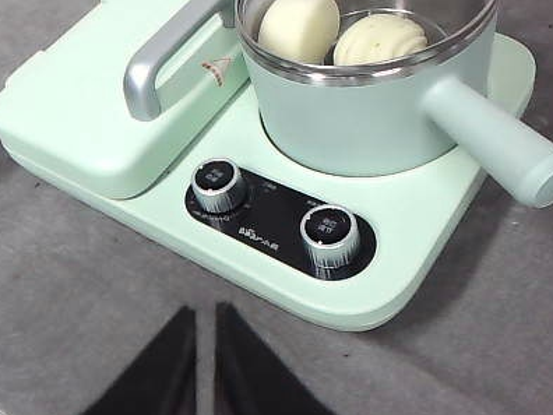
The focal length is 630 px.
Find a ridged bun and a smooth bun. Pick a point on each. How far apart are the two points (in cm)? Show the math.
Ridged bun: pixel (380, 38), depth ~ 38.6 cm
Smooth bun: pixel (296, 24), depth ~ 41.2 cm
Offset across the image ~ 4.9 cm
Depth offset = 41.2 - 38.6 = 2.6 cm
Straight-line distance = sqrt(offset across the image**2 + depth offset**2) = sqrt(4.9**2 + 2.6**2) = 5.5 cm
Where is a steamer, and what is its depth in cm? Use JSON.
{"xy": [359, 115], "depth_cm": 35.9}
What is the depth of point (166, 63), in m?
0.439
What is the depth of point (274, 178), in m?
0.420
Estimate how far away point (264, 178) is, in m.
0.419
